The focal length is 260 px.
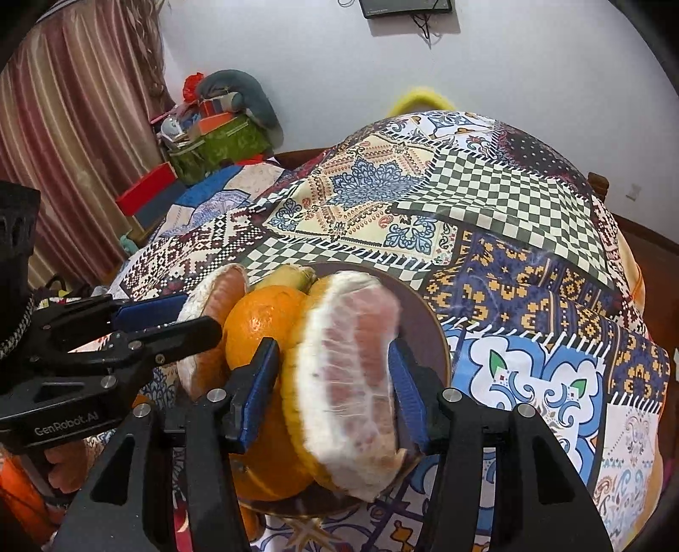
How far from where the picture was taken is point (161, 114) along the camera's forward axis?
1.315 metres

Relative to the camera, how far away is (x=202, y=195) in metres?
0.852

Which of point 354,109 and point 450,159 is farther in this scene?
point 354,109

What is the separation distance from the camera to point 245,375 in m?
0.086

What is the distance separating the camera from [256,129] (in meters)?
1.392

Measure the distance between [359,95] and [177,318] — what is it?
1376 millimetres

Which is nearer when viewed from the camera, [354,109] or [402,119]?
[402,119]

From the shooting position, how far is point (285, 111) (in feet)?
4.351

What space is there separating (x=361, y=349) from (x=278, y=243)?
0.236 metres

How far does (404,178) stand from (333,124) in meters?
1.194

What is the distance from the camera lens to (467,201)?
26.8 centimetres

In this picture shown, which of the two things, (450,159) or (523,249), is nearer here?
(523,249)

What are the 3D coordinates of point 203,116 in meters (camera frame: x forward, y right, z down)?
(1.211, -0.773, -0.992)

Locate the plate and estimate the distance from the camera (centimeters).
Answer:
(429,327), 15.7 centimeters

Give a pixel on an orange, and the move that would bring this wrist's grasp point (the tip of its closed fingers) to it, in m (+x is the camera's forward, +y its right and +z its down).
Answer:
(263, 327), offset (0.002, -0.036, -0.013)

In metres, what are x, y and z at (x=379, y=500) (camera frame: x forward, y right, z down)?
(0.100, 0.025, 0.113)

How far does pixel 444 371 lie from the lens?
134 millimetres

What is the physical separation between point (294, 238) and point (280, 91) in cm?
141.0

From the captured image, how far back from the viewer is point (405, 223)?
258 mm
